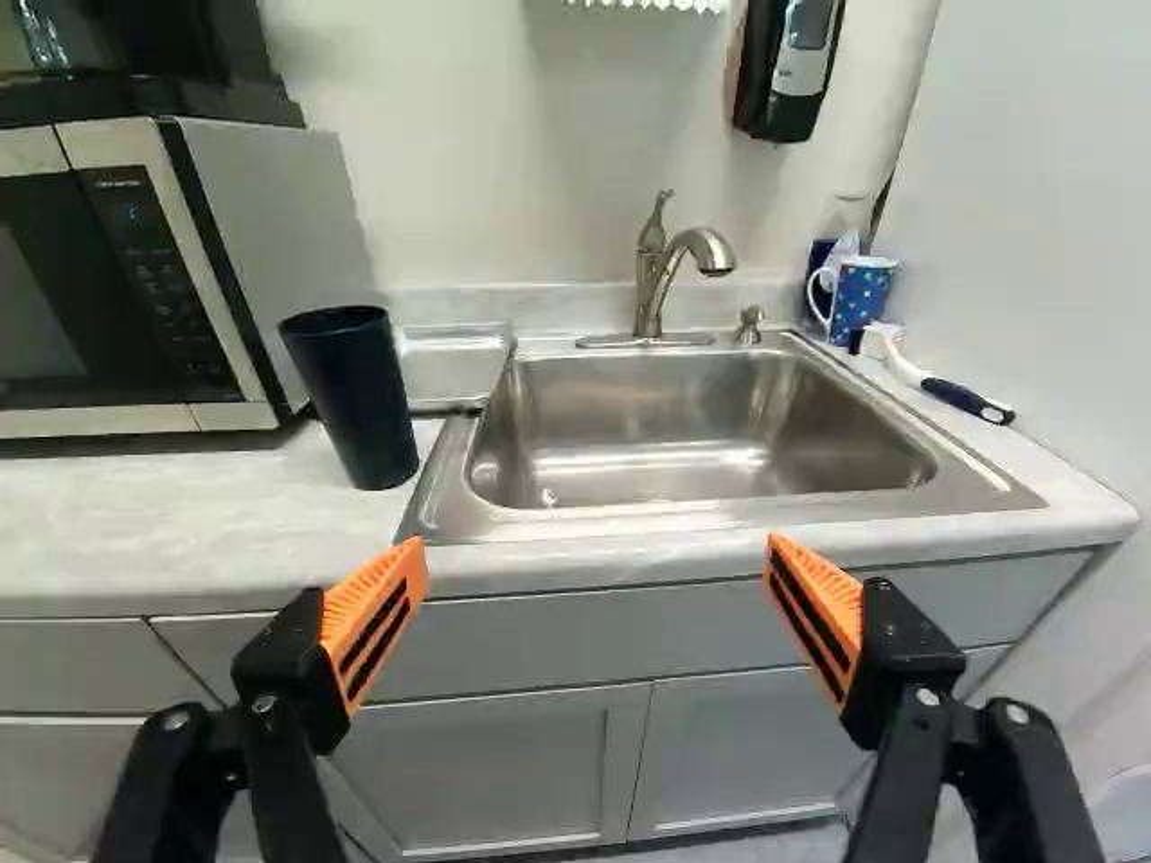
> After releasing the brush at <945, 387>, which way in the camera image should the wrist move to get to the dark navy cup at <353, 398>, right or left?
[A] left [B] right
A
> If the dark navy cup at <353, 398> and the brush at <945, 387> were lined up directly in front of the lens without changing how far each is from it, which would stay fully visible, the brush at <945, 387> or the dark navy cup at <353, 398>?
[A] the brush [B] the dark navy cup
B
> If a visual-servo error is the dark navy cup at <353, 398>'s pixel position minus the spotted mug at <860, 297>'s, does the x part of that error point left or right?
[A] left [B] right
A
